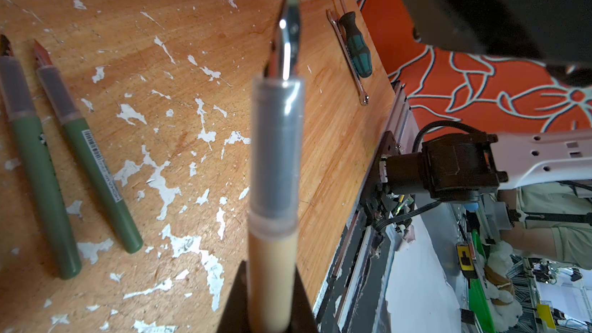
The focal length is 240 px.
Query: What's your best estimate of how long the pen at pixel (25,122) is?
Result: Estimated 12.0 cm.
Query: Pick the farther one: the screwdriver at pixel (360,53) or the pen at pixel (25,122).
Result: That's the screwdriver.
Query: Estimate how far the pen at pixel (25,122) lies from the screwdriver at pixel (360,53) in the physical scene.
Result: Approximately 42.9 cm.
